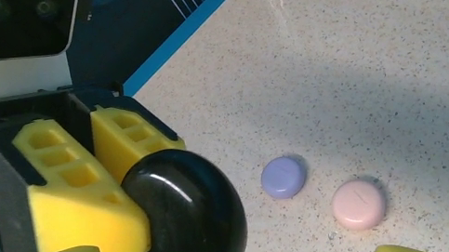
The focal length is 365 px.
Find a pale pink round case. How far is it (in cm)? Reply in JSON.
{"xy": [359, 203], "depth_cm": 34.0}
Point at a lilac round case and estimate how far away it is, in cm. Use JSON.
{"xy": [284, 176], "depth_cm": 39.7}
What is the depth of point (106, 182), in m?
0.122
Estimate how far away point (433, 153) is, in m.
0.356
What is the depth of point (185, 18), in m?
0.771
